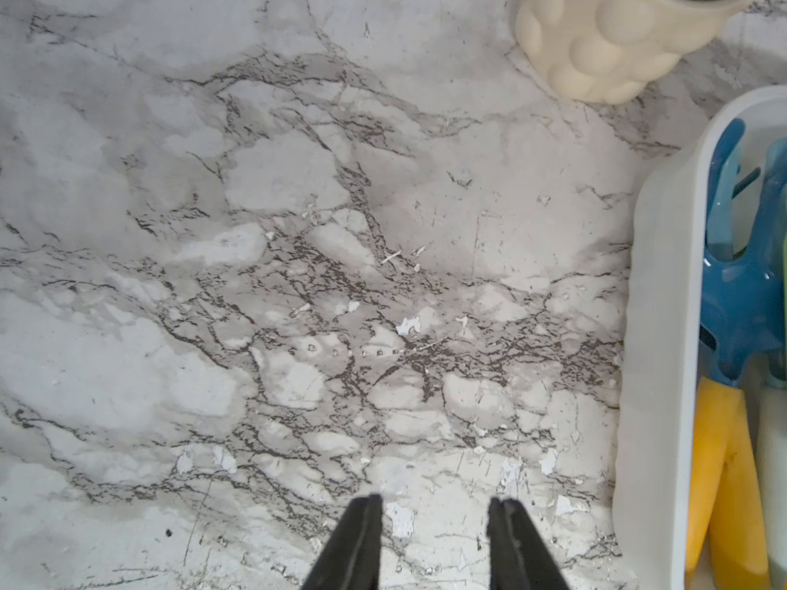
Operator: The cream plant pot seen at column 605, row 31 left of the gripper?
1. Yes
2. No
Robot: 2.
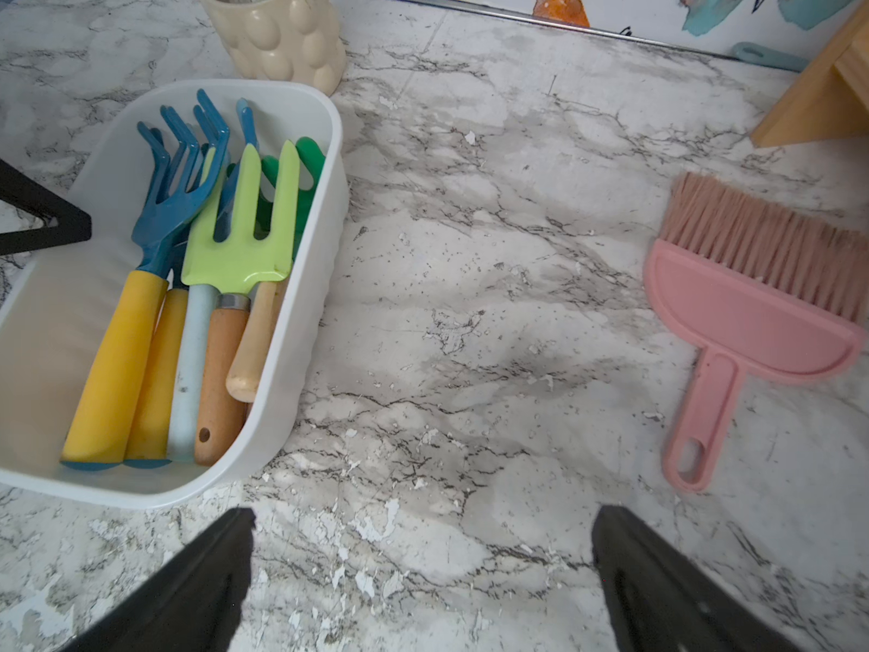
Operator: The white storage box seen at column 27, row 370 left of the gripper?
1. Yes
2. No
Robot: 1.
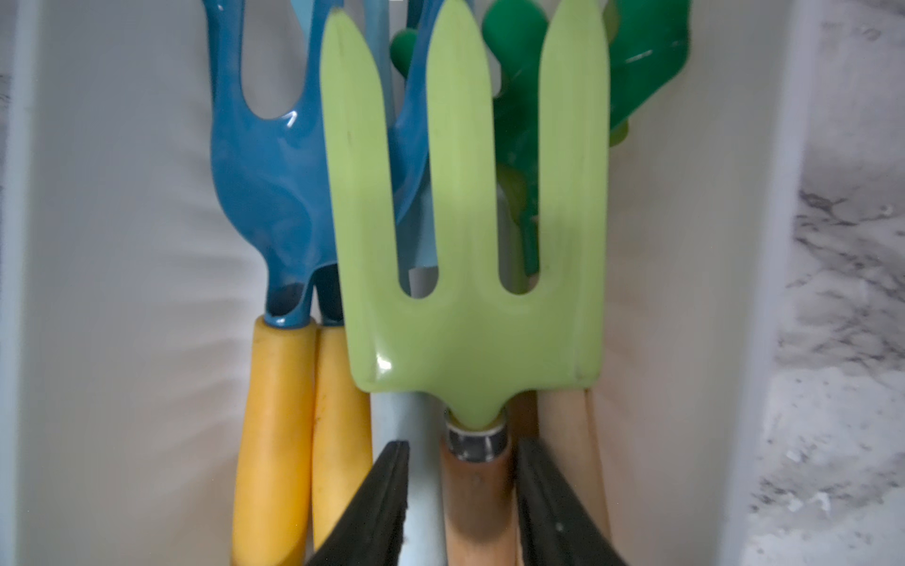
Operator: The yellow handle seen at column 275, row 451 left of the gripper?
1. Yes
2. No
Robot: 1.
